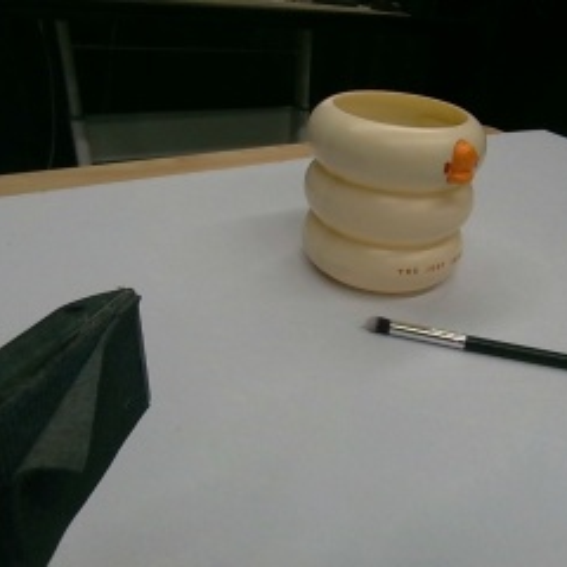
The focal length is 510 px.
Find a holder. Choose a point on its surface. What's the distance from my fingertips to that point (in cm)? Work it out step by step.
Where the fingertips would meet: at (388, 318), depth ≈ 11.4 cm
Holder: at (393, 187), depth ≈ 26.9 cm
Forward = object depth − fingertip depth = 26.9 − 11.4 = 15.5 cm
Right of the fingertips ≈ 1.6 cm
Down from the fingertips ≈ -5.8 cm
Distance = √(forward² + right² + down²) = √(15.5² + 1.6² + (-5.8)²) = 16.6 cm
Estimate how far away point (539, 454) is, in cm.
21.7
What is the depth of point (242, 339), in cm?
26.3
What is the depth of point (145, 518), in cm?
17.6
